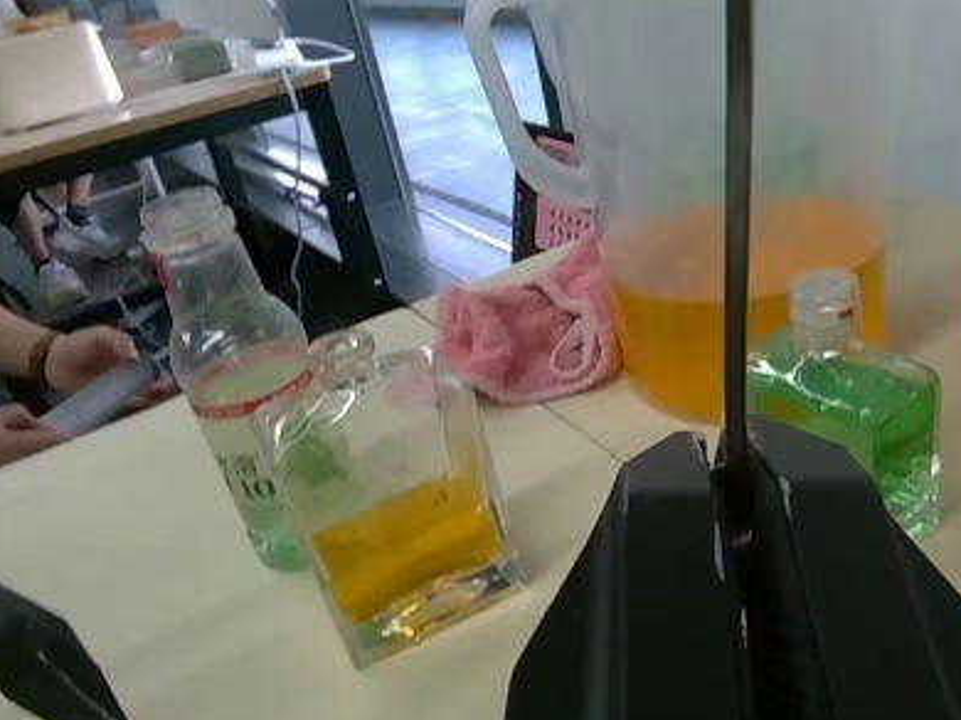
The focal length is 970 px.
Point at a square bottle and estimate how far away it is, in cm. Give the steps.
Location: (402, 504)
Edge pixels: (348, 355), (439, 629)
Size in the image = sqrt((439 - 348)^2 + (629 - 355)^2) = 289 px
Actual size ≈ 13.4 cm
Distance = focal length * actual size / size in the image = 970 * 13.4 / 289 = 45.0 cm
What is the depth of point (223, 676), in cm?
44.5
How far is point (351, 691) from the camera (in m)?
0.426
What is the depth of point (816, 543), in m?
0.071
